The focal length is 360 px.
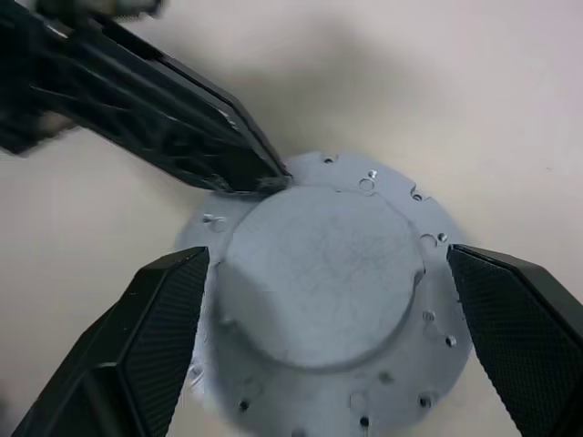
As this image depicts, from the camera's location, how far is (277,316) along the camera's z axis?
9.5cm

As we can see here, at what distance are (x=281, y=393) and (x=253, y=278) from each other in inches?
1.21

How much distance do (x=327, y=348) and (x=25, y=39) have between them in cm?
10.8

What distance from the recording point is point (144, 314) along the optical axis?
6.3 cm

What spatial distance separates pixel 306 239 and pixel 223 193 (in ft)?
0.123

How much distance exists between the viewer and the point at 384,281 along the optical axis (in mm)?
97

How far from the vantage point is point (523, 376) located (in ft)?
0.224

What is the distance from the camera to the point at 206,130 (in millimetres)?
100

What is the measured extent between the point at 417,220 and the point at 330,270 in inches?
1.60

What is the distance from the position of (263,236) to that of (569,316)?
0.236ft

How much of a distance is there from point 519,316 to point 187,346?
0.234ft

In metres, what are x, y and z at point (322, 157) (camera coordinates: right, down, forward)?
(0.013, -0.023, 0.133)

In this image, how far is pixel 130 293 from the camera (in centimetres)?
6.9

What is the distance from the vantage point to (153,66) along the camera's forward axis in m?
0.096

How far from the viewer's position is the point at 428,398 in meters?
0.088

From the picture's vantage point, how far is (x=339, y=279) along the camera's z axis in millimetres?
98

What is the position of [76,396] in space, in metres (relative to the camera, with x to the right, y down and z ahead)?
(-0.032, 0.027, 0.053)

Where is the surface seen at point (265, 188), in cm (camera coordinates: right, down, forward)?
(-0.7, -1.0, 11.6)
